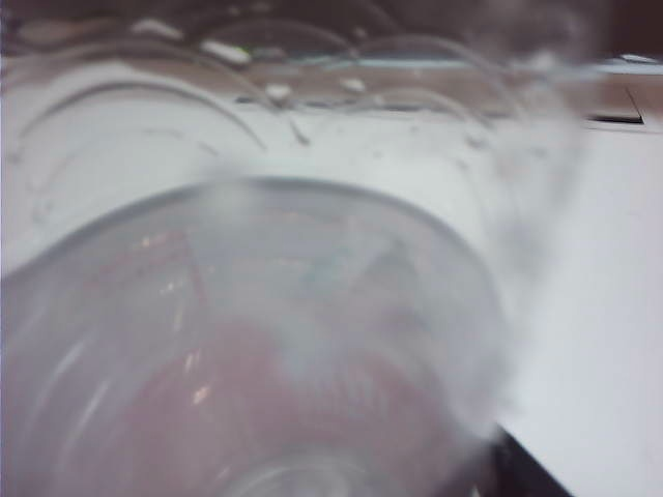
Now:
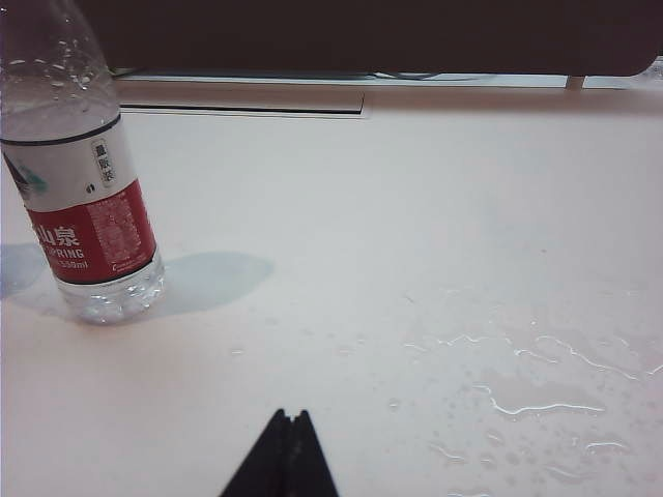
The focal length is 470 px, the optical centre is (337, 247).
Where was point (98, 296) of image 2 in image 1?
out of view
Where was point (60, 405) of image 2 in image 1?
out of view
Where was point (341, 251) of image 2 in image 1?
out of view
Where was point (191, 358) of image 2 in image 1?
out of view
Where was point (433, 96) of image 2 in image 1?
out of view
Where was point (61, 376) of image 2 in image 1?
out of view
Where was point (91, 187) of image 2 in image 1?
out of view
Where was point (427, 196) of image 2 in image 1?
out of view
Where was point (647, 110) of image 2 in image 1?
out of view
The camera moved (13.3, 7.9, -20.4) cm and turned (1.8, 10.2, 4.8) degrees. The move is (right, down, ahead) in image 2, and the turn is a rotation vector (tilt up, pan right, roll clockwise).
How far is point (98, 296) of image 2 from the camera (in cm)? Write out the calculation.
Same point in image 1: out of view, so can't triangulate
Depth ≈ 29.7 cm
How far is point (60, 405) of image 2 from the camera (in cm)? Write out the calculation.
Same point in image 1: out of view, so can't triangulate
Depth ≈ 26.1 cm
